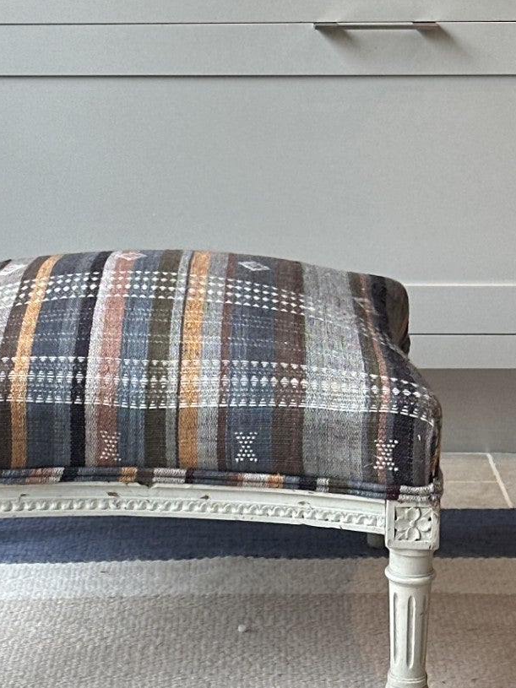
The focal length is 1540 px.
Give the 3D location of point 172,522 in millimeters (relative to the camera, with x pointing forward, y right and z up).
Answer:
(2305, -127, -260)

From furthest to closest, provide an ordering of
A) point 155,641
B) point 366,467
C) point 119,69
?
1. point 119,69
2. point 155,641
3. point 366,467

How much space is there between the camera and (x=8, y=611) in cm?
202

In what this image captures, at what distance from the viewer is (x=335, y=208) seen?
244 centimetres

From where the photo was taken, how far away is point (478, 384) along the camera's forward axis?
8.51 feet

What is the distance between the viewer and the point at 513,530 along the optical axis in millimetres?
2301

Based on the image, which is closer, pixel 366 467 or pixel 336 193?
pixel 366 467

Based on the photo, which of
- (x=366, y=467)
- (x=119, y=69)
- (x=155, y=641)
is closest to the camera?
(x=366, y=467)

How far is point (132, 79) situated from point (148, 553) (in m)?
0.72

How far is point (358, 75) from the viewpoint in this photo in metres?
2.38

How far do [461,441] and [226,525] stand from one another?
20.6 inches

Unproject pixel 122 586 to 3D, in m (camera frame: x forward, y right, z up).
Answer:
(2.10, -0.18, -0.32)

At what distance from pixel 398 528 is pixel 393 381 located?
5.9 inches

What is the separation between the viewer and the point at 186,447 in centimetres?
165

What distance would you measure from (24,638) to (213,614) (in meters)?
0.24

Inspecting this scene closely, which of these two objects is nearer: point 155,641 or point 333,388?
point 333,388

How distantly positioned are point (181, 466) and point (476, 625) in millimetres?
539

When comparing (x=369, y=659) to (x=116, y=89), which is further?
(x=116, y=89)

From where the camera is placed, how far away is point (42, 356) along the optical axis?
1.67 metres

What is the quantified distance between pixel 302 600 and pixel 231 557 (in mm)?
169

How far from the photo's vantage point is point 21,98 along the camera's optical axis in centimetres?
237

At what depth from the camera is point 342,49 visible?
237 centimetres

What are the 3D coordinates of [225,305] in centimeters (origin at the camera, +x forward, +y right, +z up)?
(175, -4, 4)
